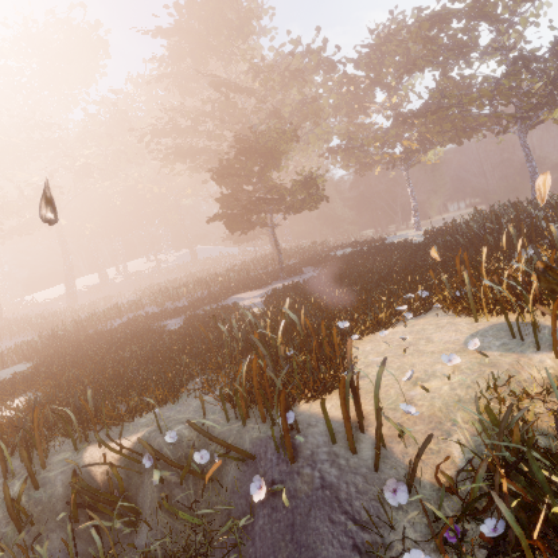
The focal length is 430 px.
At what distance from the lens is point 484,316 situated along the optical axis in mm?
9154

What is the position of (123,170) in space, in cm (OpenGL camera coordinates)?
(-2080, 1456, -5403)

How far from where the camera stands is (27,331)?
37.8m

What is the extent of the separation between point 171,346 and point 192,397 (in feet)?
15.2

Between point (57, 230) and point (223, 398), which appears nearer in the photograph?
point (223, 398)

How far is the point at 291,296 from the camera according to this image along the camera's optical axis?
16.0 m

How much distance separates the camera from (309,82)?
37202 millimetres

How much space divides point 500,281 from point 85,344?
15870 millimetres

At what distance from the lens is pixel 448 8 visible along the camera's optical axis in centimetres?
2800

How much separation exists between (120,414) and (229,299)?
48.0 feet

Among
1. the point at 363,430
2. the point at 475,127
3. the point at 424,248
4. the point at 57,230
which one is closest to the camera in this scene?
the point at 363,430

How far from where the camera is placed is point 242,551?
223 inches

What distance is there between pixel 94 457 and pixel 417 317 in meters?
7.18

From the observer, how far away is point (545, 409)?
6.24 meters

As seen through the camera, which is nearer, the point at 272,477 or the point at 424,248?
the point at 272,477

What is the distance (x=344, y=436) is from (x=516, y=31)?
33.3 meters

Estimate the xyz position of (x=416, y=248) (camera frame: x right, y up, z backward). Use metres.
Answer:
(6.17, 1.56, -20.31)

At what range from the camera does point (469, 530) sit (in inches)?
193

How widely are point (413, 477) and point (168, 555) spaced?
3.55 metres

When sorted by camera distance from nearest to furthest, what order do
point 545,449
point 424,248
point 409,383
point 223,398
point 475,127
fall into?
point 545,449 → point 409,383 → point 223,398 → point 424,248 → point 475,127

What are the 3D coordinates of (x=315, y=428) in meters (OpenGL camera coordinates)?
(0.46, -2.02, -6.40)

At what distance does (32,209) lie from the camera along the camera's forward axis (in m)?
47.0

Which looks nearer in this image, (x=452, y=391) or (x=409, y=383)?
(x=452, y=391)
